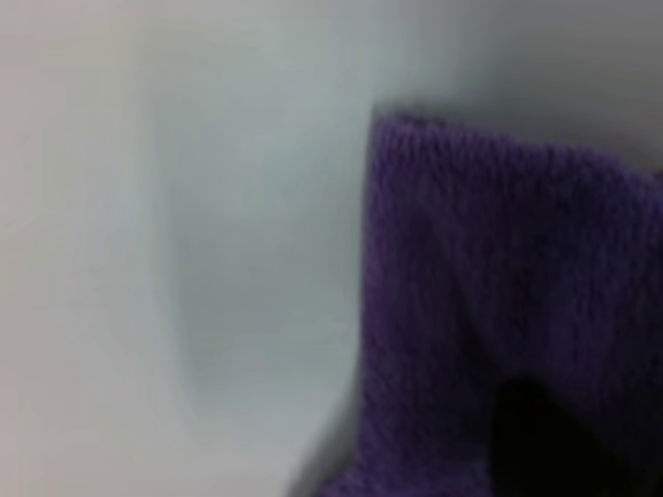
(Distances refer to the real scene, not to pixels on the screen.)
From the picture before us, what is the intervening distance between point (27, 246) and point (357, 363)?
6.8cm

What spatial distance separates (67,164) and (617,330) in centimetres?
10.4

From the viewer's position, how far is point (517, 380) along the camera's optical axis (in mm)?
121

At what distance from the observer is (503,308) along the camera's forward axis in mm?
124

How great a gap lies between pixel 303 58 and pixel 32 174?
52 millimetres

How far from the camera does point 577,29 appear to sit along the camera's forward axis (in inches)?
4.21

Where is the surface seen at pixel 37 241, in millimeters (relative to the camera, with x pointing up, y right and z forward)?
(2, -54, 119)

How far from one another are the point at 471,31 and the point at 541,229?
3.9 centimetres

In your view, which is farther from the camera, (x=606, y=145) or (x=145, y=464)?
(x=145, y=464)

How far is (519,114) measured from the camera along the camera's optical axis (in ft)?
0.373

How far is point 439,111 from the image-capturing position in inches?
4.44

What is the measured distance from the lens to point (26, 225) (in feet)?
0.391

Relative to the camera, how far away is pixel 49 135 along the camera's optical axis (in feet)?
0.364

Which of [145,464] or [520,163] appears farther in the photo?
[145,464]

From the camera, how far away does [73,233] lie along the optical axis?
12.0cm

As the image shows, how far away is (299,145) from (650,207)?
63mm

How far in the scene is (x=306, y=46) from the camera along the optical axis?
0.106 meters

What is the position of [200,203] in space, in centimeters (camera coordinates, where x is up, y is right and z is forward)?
(0.9, -2.3, 11.6)

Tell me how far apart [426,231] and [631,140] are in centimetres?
4.0

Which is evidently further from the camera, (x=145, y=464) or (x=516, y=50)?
(x=145, y=464)

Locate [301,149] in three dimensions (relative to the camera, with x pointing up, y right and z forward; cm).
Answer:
(1.9, -0.4, 11.3)
